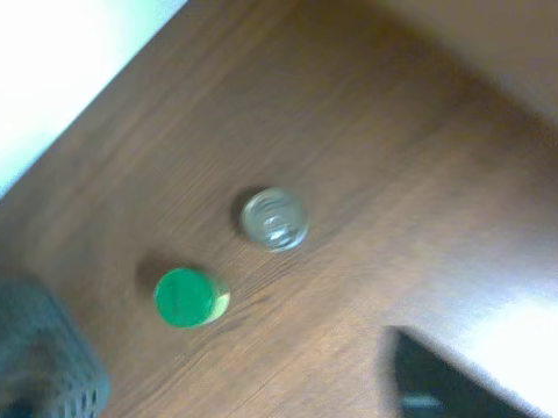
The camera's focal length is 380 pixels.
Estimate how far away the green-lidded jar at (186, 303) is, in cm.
41.7
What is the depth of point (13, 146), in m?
0.57
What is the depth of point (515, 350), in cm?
39.6
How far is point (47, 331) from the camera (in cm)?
49.1
